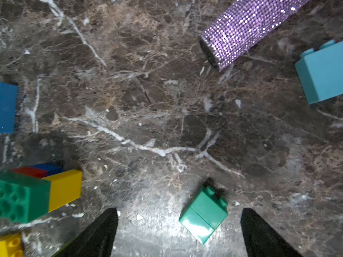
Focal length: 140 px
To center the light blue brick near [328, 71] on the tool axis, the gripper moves 12.6 cm to the right and 7.6 cm up.
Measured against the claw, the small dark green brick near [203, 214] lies right.
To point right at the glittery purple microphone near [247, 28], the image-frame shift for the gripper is up.
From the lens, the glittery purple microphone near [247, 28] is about 11.6 cm away.
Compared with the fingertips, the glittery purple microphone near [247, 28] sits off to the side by 5.5 cm to the right.
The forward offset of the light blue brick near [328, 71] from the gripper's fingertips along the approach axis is 6.9 cm.
